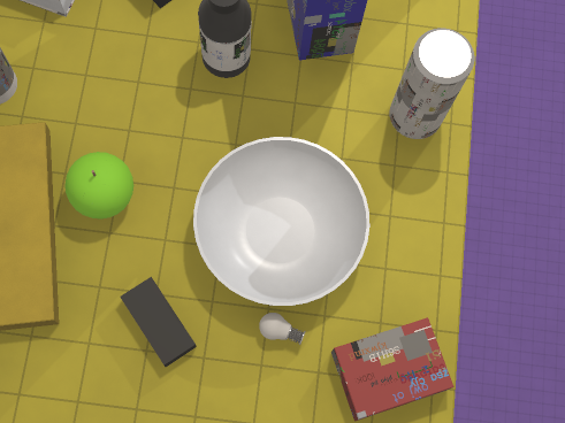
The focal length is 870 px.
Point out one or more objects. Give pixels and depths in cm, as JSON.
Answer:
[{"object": "box", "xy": [391, 369], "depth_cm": 76.8}, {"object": "block", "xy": [158, 322], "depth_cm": 78.2}]

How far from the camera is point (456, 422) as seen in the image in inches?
61.98

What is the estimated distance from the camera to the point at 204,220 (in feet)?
2.626

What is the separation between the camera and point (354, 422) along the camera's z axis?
78.1 centimetres

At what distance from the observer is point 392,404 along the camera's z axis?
2.490 feet

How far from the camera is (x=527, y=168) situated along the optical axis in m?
1.725

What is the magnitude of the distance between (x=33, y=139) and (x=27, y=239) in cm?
9.7

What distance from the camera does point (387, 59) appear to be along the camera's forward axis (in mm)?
888

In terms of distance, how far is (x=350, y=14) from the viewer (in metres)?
0.809

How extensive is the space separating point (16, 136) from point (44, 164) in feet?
0.130

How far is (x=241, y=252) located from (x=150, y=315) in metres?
0.103

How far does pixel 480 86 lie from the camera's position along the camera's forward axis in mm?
1773

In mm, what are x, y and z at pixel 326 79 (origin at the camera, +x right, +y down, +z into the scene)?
(44, -132, 878)

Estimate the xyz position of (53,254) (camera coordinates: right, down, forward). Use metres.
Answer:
(-0.209, 0.039, 0.801)
